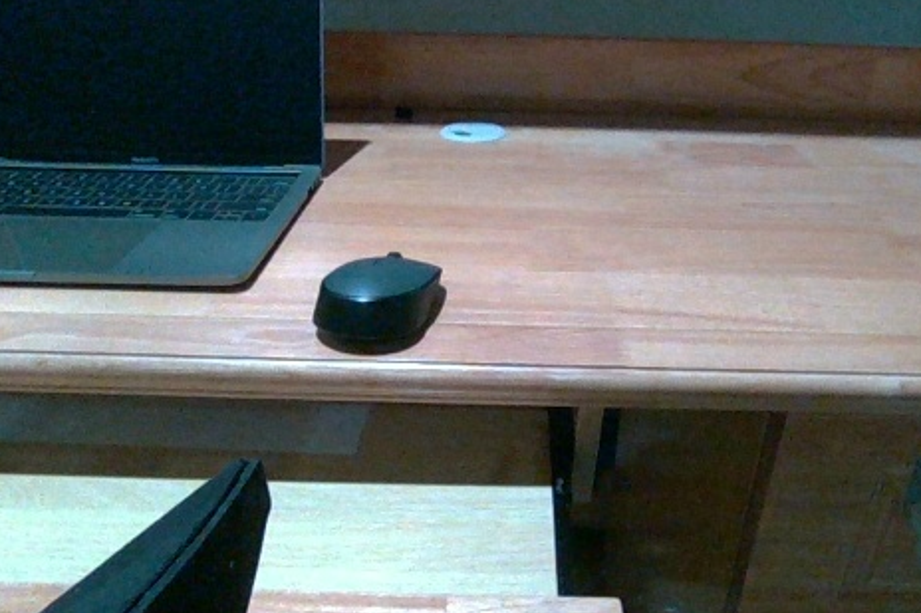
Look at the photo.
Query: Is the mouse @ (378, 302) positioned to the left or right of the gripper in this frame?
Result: left
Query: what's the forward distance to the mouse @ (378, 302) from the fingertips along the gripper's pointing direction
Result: approximately 27.3 cm
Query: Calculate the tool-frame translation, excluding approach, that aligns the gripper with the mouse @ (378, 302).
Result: left 7.3 cm, down 12.9 cm
